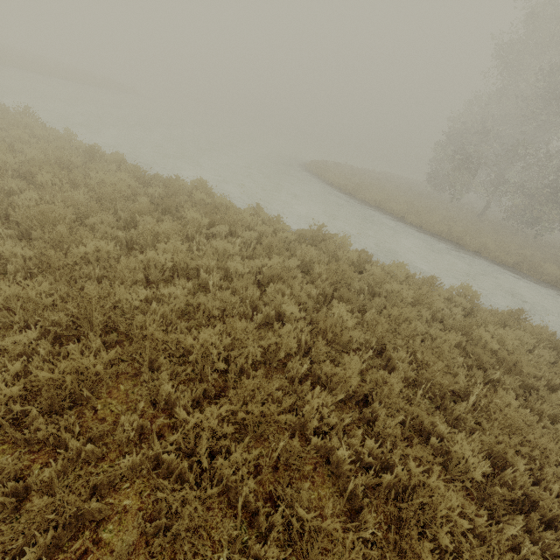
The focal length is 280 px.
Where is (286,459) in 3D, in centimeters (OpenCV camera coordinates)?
(7, 193, 301)

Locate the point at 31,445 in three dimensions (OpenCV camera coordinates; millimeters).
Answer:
(-2265, 1514, 2557)

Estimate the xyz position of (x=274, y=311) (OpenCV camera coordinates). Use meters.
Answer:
(-0.10, 0.54, 4.84)

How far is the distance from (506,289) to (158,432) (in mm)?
13266

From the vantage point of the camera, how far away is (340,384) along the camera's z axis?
3.61 metres

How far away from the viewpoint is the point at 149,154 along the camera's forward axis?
45.3 feet

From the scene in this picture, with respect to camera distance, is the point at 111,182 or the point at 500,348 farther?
the point at 111,182

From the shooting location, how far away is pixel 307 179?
63.4 ft

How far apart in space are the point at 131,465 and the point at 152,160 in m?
13.4

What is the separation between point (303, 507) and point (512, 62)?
98.0ft

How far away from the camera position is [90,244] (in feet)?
14.6

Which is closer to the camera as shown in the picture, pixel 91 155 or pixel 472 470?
pixel 472 470

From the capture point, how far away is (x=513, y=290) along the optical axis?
37.0ft

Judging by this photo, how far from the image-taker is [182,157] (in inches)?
601

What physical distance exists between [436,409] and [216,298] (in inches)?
154

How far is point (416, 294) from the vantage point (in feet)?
21.3

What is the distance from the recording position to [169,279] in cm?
525

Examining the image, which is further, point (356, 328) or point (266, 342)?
point (356, 328)

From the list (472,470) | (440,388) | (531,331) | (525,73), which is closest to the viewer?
(472,470)

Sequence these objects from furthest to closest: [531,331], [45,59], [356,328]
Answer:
[45,59] → [531,331] → [356,328]

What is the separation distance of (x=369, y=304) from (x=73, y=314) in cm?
531

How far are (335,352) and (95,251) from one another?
4488mm
